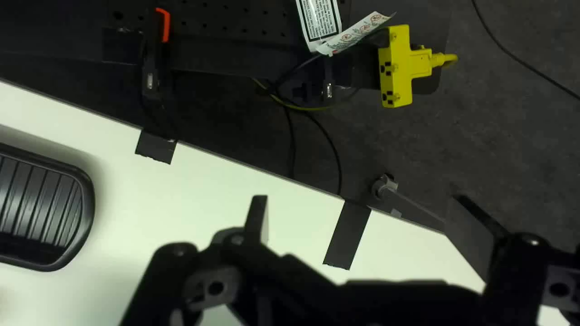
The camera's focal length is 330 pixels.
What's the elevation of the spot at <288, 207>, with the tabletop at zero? 0.0 in
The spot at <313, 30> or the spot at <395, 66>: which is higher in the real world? The spot at <395, 66>
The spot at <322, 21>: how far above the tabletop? 0.8 in
